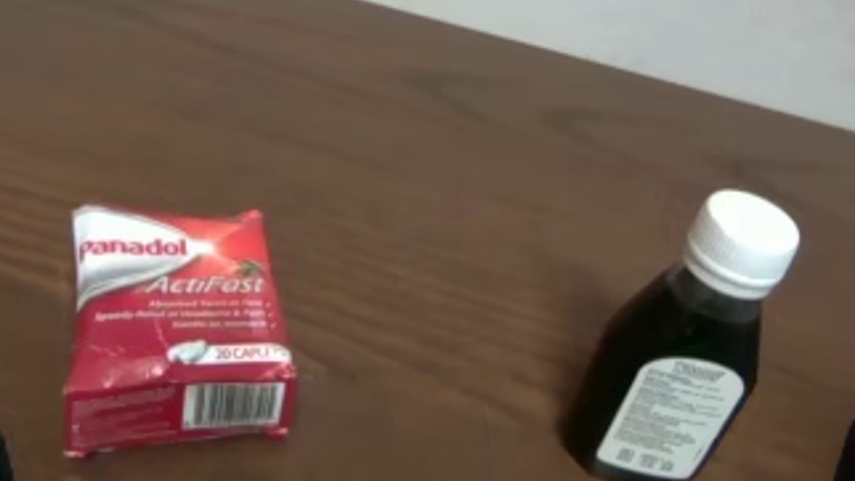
State whether the fingertips appear to the right or left of the red box at pixel (181, 376) in the image. Right.
If the robot picked up the white cap at pixel (744, 237), would it need to carry it left or right to reach the red box at pixel (181, 376)? Left.
Is the red box at pixel (181, 376) sitting left or right of the bottle at pixel (673, 373) in the photo? Left.
Assuming the white cap at pixel (744, 237) stays put, should the bottle at pixel (673, 373) be carried down or up in the picture to reach it? Up.
For moving the red box at pixel (181, 376) to the white cap at pixel (744, 237), state the direction in the image: up or down. Up.
